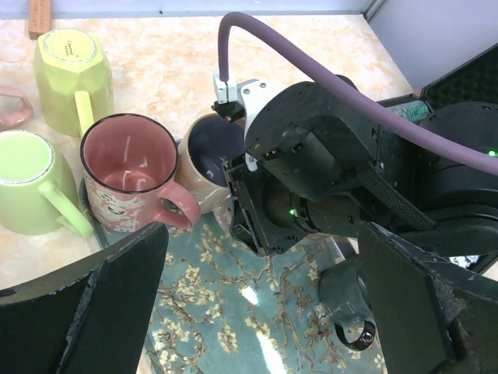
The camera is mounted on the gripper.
Sharing only one half of the picture, left or right, which half would mostly leave out the pink mug seen at (128, 152)? Return JSON.

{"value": "right"}

Which side of the light green mug seen at (26, 181) is the pink mug seen at (128, 152) on, right or left? Return JSON.

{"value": "right"}

With col = int(2 * x / width), which index would the light green mug seen at (26, 181) get, column 1 or column 0? Return JSON.

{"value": "column 0"}

